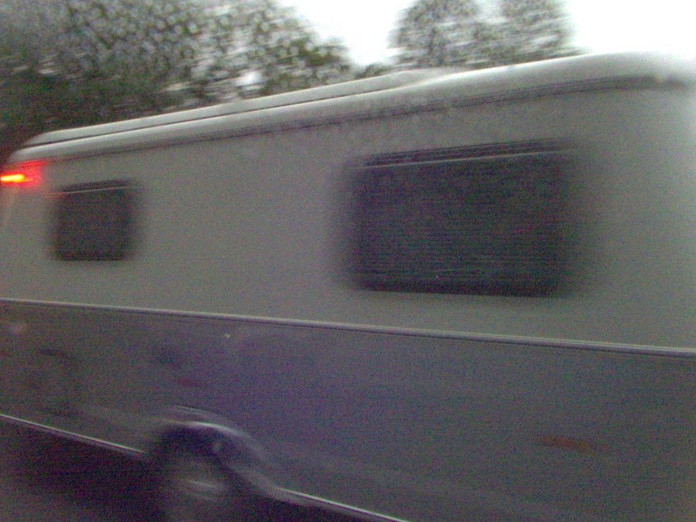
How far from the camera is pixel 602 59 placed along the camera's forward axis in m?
1.93

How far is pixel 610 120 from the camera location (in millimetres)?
1922

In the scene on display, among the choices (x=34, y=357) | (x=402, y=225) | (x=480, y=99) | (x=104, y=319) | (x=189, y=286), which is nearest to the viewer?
(x=480, y=99)

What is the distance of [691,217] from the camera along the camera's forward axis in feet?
6.08

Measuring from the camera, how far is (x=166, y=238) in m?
2.79

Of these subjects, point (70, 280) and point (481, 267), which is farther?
point (70, 280)

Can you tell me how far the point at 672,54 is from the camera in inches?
72.3

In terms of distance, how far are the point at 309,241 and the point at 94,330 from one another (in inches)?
55.9

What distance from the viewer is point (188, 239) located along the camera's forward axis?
274 centimetres

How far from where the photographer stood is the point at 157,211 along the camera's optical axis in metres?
2.84

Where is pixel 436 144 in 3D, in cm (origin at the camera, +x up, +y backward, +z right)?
(43, -217, 33)

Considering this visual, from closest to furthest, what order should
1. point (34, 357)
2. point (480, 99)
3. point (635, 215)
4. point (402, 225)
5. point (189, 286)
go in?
point (635, 215)
point (480, 99)
point (402, 225)
point (189, 286)
point (34, 357)

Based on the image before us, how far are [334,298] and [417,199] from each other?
510 mm

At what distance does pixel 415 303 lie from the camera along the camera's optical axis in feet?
7.06

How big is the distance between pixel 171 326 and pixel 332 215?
39.4 inches

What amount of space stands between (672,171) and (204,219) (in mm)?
1911

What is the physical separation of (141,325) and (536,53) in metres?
2.12

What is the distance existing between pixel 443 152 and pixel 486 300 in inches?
21.8

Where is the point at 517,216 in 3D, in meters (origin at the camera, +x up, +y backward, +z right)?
(0.15, -2.07, 0.60)

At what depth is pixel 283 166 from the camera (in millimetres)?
2476

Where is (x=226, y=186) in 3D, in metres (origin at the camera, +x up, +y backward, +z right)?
(0.33, -2.60, -0.57)

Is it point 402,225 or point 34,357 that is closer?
point 402,225
